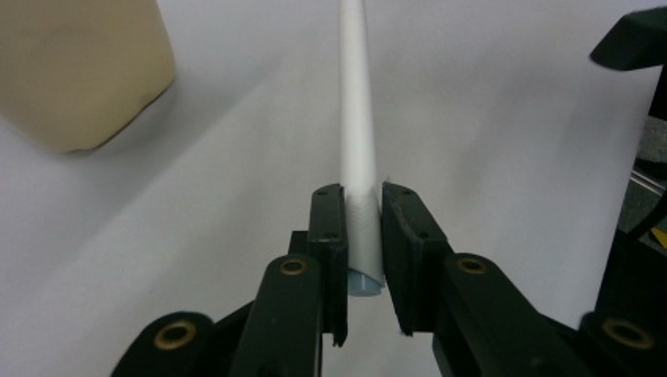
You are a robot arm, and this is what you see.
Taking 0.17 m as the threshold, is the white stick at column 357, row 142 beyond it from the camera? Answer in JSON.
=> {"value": false}
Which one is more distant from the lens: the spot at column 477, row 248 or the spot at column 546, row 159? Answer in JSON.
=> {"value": "spot at column 546, row 159"}
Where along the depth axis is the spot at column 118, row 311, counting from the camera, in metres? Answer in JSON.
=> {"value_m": 0.149}
